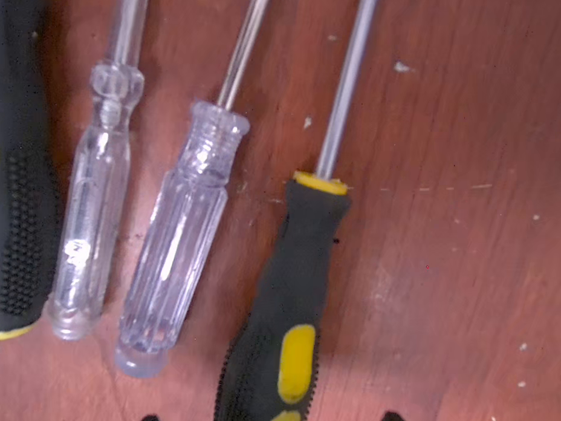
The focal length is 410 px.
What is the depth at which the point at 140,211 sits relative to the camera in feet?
0.375

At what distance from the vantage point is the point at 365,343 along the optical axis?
12.6 centimetres

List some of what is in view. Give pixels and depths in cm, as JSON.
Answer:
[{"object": "black-and-yellow flat-blade screwdriver", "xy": [279, 303], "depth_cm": 10.5}]

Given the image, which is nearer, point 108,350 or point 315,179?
point 315,179

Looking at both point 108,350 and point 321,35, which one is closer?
point 321,35

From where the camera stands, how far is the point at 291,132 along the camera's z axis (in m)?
0.110

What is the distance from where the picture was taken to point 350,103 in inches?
4.20

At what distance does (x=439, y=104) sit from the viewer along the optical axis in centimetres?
10.9

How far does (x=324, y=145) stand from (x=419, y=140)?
2.6cm

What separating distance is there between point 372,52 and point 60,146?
87 millimetres

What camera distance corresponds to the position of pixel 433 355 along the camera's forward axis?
0.127 metres

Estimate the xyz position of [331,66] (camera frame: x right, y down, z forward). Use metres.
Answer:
(0.013, -0.035, 0.106)

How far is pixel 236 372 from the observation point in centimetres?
11.0

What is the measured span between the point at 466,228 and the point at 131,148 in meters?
0.097

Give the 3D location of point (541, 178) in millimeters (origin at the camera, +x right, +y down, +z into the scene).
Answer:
(73, -8, 114)

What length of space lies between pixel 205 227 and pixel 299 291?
31 mm

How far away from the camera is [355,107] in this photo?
0.357ft
